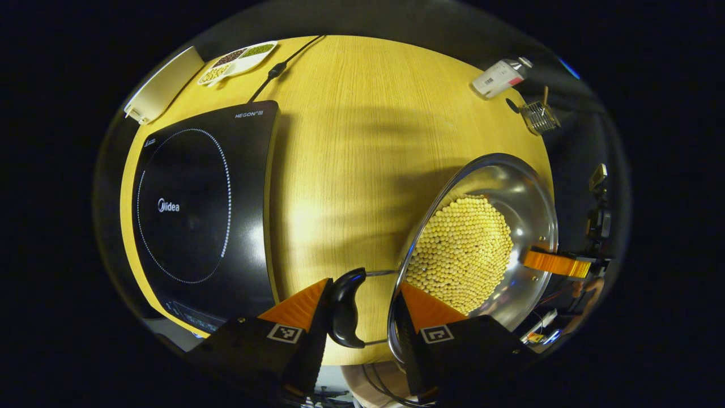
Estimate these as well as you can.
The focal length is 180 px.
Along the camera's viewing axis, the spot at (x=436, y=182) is one hundred seventy-seven millimetres out.
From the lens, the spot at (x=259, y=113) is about one hundred seventeen millimetres away.
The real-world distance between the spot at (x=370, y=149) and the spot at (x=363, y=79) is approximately one hundred twelve millimetres.
